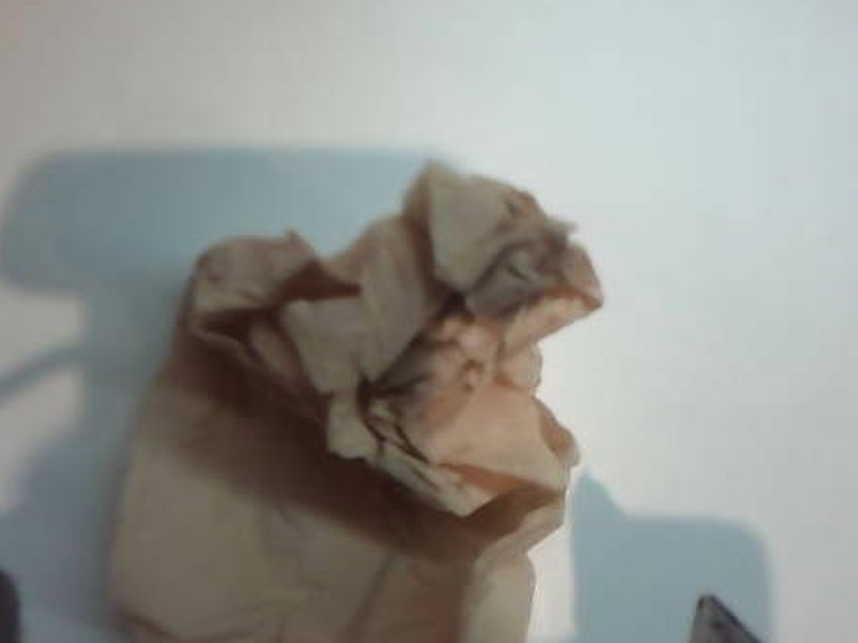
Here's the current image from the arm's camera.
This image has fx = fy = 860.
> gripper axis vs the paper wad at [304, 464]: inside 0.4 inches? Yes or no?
No.
